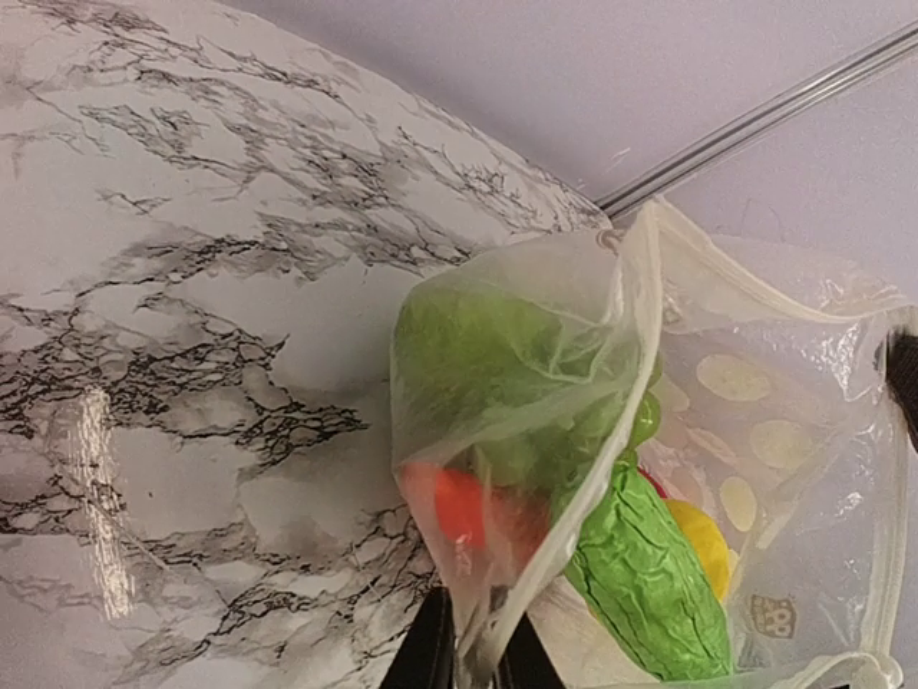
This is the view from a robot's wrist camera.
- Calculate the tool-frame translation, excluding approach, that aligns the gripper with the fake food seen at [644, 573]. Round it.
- Go 6 centimeters right and 3 centimeters down.
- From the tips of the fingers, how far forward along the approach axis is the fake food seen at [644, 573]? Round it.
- Roughly 3 centimeters.
